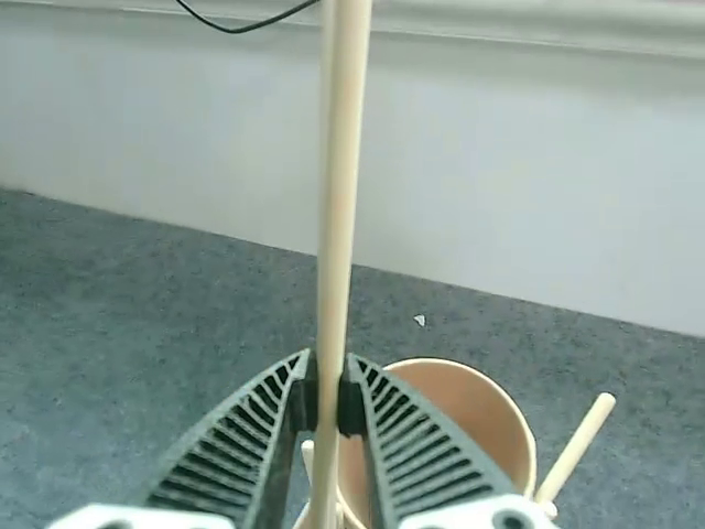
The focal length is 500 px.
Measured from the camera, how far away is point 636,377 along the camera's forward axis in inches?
16.55

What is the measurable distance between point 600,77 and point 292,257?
36.4cm

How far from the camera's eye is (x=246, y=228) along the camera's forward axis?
555 millimetres

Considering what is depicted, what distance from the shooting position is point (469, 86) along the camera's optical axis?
0.337m

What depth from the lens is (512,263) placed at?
16.85 inches

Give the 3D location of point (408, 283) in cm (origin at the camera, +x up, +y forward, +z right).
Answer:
(-2.0, 51.9, 4.2)

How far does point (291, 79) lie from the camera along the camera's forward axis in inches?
15.32

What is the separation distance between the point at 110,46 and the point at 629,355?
1.725 ft

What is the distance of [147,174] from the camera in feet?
1.771

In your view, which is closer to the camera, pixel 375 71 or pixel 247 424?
pixel 247 424

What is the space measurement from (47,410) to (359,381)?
0.450m

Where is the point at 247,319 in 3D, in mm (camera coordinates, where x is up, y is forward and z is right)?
(-55, 507, -123)

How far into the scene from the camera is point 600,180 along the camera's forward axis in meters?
0.348

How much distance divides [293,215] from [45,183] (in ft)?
1.138

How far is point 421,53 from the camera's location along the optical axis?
33.3 cm

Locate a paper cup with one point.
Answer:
(467, 419)

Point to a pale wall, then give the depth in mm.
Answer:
(519, 187), 375 mm

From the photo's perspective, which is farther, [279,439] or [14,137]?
[14,137]
